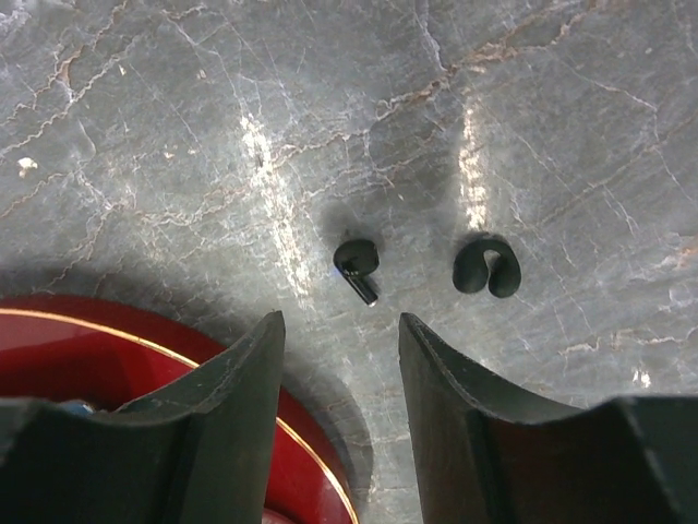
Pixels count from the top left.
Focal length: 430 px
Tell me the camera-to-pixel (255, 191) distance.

Around 171 mm.

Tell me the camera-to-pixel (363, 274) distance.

Around 171 mm.

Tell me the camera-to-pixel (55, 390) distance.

Around 234 mm.

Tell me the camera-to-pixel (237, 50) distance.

Around 148 mm.

